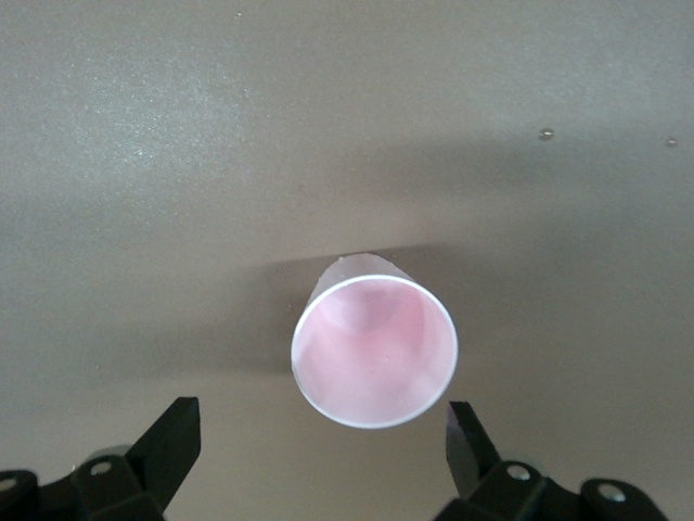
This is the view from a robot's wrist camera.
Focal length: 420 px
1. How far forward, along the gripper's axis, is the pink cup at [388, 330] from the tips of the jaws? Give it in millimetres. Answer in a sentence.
To be level with the pink cup at [388, 330], the gripper must still advance 102 mm.
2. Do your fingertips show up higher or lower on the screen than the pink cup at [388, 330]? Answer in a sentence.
In the photo, the fingertips appear lower than the pink cup at [388, 330].
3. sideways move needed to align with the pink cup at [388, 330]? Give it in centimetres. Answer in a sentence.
The side offset from the fingertips to the pink cup at [388, 330] works out to 3.4 cm right.
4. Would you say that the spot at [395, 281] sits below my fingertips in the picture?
No.
